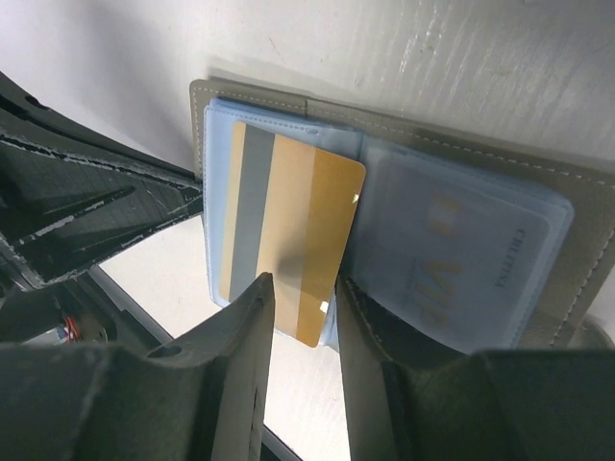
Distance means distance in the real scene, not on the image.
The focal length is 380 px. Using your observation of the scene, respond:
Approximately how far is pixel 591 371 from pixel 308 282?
121mm

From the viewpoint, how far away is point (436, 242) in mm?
121

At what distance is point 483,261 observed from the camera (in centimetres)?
11.3

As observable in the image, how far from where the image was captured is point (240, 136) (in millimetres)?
146

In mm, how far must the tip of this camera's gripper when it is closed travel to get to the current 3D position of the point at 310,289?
5

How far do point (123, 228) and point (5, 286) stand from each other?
49mm

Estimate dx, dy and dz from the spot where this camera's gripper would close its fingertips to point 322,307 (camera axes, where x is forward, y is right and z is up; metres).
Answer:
(0.002, 0.007, -0.012)

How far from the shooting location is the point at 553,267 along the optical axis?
0.11 meters

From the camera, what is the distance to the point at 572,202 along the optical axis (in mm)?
100

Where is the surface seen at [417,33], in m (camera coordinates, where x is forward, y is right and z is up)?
(0.110, 0.032, 0.060)

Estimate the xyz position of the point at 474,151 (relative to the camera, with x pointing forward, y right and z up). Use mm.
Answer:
(111, 49, 25)

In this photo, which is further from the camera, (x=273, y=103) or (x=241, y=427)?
(x=273, y=103)

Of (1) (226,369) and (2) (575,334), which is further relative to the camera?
(2) (575,334)

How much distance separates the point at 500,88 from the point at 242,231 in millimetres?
109

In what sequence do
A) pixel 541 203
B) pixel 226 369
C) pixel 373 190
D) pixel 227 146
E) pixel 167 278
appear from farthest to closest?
pixel 167 278 > pixel 227 146 > pixel 373 190 > pixel 541 203 > pixel 226 369

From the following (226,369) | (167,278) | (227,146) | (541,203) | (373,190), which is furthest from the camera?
(167,278)

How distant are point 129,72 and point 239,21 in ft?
0.28

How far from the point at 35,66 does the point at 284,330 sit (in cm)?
26.2

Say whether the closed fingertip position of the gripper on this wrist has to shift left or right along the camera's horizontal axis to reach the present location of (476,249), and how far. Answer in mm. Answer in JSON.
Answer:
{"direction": "right", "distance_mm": 52}

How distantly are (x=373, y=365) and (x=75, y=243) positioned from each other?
14.8 cm

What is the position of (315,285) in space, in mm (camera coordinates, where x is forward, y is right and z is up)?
(150, 3, -20)

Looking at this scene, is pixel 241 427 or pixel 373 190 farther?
pixel 373 190

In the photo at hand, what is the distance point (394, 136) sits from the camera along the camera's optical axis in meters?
0.12

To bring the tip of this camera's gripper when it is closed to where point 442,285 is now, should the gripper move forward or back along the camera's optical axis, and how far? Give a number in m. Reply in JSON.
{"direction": "back", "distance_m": 0.025}

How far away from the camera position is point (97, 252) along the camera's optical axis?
16.5cm

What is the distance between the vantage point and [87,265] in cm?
16.3

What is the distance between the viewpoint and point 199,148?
0.18 m
